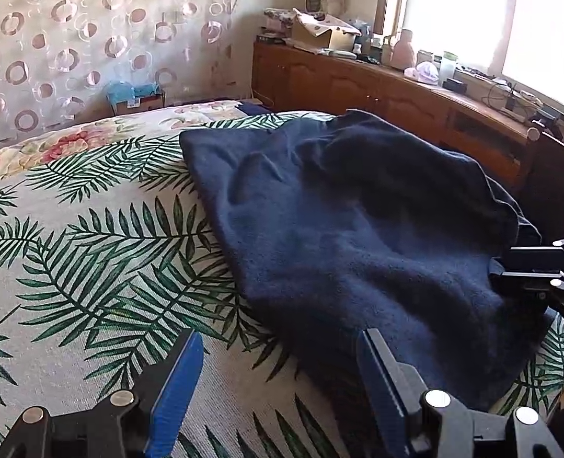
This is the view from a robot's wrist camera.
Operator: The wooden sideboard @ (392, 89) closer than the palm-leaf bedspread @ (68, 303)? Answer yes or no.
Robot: No
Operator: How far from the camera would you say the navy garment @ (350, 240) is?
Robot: ~0.215 m
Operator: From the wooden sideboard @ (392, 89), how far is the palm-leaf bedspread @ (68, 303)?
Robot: ~1.444 m
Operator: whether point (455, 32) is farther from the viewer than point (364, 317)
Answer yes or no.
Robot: Yes
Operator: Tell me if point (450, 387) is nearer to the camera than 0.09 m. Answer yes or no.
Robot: No
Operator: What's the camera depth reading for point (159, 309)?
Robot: ~0.171 m
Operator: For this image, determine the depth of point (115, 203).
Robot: ~0.251 m
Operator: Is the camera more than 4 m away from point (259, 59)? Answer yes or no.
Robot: No
